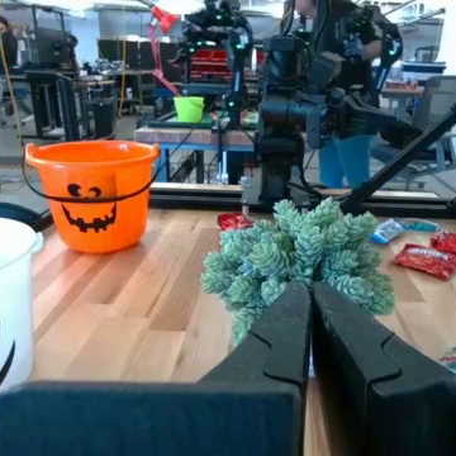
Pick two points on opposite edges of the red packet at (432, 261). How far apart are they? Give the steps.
Actual size ~ 7.4 cm
Edge pixels: (402, 252), (455, 269)
Size in the image = sqrt((455 - 402)**2 + (269 - 252)**2) = 56 px
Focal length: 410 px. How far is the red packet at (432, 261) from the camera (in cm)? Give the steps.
Depth = focal length * actual size / size in the image = 410 * 7.4 / 56 = 54.2 cm
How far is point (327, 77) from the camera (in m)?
0.591
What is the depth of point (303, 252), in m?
0.302
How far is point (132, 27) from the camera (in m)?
4.725
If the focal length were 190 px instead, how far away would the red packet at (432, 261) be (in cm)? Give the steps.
Depth = focal length * actual size / size in the image = 190 * 7.4 / 56 = 25.1 cm
